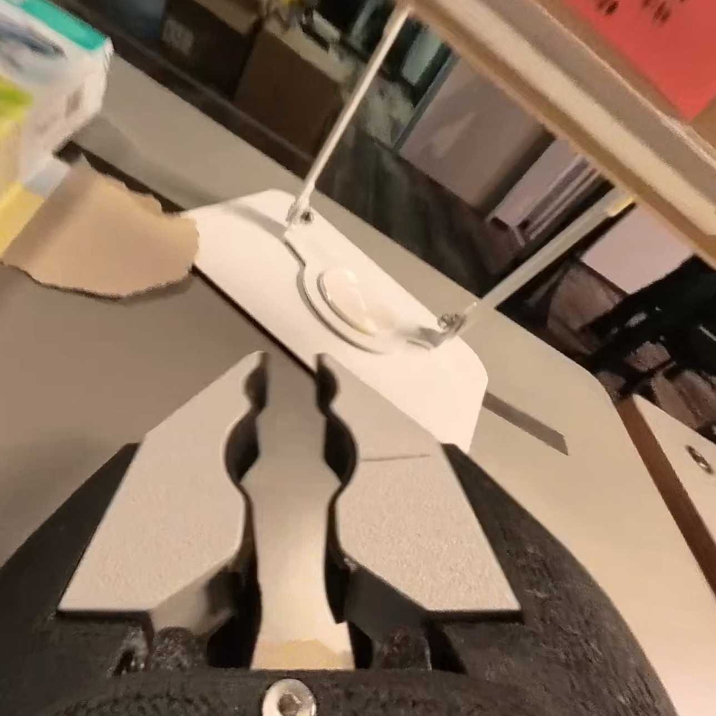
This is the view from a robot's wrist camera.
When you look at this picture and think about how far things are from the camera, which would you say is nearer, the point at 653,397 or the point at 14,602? The point at 14,602 is nearer the lens.
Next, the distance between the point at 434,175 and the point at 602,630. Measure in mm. About 4142mm apart.
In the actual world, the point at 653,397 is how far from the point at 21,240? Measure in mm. It's about 2991mm.
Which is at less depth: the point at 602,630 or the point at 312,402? The point at 602,630 is in front.
